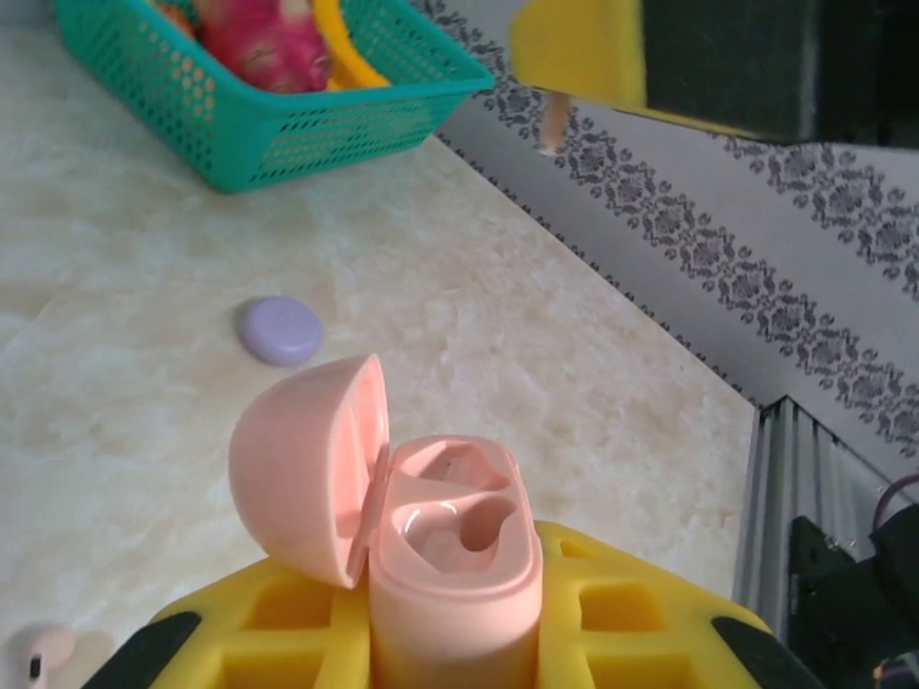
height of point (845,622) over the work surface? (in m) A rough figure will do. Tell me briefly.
Point (845,622) is 0.03 meters above the work surface.
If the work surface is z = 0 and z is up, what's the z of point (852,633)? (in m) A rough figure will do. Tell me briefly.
Measured up from the work surface, point (852,633) is at 0.03 meters.
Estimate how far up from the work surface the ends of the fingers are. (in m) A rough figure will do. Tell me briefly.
The fingertips are 0.20 meters off the work surface.
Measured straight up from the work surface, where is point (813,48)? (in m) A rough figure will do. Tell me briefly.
Relative to the work surface, the height of point (813,48) is 0.28 meters.
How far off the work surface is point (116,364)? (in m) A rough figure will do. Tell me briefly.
Measured up from the work surface, point (116,364) is at 0.00 meters.
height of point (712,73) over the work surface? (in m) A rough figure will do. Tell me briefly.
Measured up from the work surface, point (712,73) is at 0.27 meters.
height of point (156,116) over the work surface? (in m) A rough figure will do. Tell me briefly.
Relative to the work surface, the height of point (156,116) is 0.02 meters.
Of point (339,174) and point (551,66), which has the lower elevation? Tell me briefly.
The one that's lower is point (339,174).
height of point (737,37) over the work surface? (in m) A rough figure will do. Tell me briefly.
Point (737,37) is 0.27 meters above the work surface.
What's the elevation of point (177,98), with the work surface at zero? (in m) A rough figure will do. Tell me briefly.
Measured up from the work surface, point (177,98) is at 0.05 meters.
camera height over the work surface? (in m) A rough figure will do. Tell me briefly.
The lens's height over the work surface is 0.28 meters.
